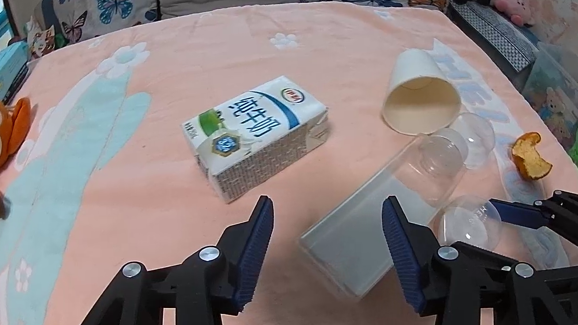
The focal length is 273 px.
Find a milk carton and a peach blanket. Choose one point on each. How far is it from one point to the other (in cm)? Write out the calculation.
Milk carton: at (255, 139), depth ≈ 19.3 cm
Peach blanket: at (106, 187), depth ≈ 19.4 cm
Offset in the image plane ≈ 16.7 cm
Depth offset = 19.4 - 19.3 = 0.1 cm
Distance = sqrt(offset in the image plane^2 + depth offset^2) = sqrt(16.7^2 + 0.1^2) = 16.7 cm
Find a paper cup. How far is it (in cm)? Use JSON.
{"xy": [422, 99], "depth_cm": 24.1}
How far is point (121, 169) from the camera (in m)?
0.209
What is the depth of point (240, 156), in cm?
18.1
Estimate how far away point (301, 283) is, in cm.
16.7
